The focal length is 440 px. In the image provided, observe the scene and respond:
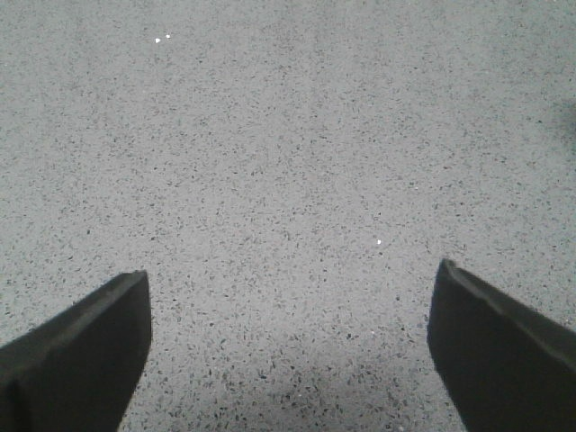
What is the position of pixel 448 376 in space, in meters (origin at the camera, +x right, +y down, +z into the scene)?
(0.036, 0.040, 0.099)

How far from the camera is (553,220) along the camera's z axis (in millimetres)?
314

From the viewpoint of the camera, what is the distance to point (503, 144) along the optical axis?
0.356m

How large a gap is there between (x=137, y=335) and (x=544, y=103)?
392 mm

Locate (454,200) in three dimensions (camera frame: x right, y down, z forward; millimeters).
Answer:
(122, 3, 327)

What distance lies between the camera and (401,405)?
9.83 inches

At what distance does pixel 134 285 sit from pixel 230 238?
0.217 meters

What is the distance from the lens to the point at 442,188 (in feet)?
1.093

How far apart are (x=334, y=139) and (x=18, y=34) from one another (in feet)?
1.172

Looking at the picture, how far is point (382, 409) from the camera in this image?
24.9 centimetres

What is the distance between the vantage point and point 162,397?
0.257 metres

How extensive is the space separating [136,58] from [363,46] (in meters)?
0.223

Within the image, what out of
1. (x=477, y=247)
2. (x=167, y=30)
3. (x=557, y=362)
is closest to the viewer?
(x=557, y=362)

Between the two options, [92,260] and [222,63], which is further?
[222,63]

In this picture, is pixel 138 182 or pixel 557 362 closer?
pixel 557 362

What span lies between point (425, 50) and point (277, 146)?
0.598ft

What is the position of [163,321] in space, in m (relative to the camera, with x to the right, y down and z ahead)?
(-0.080, 0.080, 0.282)

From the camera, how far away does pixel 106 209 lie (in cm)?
33.4

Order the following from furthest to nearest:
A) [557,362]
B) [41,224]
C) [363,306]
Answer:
[41,224] > [363,306] > [557,362]

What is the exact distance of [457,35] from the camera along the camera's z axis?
0.437 meters

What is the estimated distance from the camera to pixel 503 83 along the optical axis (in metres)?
0.396

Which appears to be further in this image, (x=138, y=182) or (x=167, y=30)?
(x=167, y=30)

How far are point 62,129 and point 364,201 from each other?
0.264 meters
